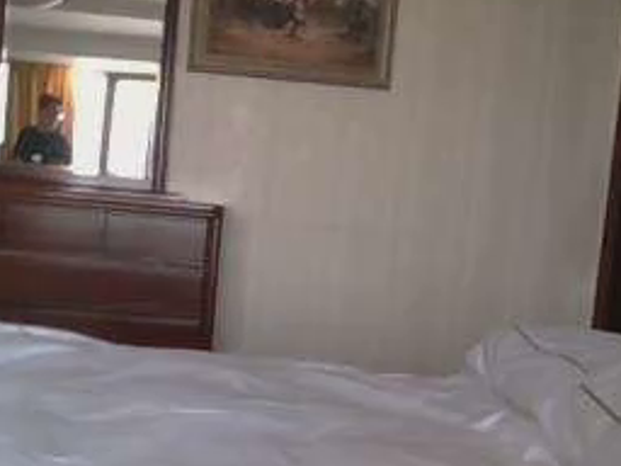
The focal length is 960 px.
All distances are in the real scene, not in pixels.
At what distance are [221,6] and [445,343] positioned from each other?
158.4cm

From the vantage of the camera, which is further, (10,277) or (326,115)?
(326,115)

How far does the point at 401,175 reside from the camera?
12.491ft

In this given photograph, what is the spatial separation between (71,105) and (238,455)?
2746mm

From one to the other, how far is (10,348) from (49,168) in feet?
7.050

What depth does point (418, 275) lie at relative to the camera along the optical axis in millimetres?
3827

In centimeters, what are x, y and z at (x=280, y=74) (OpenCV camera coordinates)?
(-11.9, -60.9, 373.4)

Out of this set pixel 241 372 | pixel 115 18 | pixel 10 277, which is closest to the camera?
pixel 241 372

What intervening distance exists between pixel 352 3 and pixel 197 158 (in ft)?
2.782

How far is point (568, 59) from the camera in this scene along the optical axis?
3854 mm

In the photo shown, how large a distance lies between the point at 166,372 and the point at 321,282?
2272 mm

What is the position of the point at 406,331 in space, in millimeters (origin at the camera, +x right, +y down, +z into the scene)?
(382, 398, 3830)

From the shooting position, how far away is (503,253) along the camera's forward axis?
3857mm

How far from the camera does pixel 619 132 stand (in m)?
3.821

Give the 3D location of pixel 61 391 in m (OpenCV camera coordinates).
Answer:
(-0.345, 0.221, 1.307)

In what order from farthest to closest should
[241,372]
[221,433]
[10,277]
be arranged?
1. [10,277]
2. [241,372]
3. [221,433]

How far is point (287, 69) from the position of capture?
3737 mm

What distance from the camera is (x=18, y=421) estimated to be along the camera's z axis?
1.143 metres

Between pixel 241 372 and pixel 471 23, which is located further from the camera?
pixel 471 23

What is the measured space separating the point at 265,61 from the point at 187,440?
272.8 centimetres

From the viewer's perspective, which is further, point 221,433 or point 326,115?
point 326,115

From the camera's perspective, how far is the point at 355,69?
12.354 ft

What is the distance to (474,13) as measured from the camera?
3.811 m
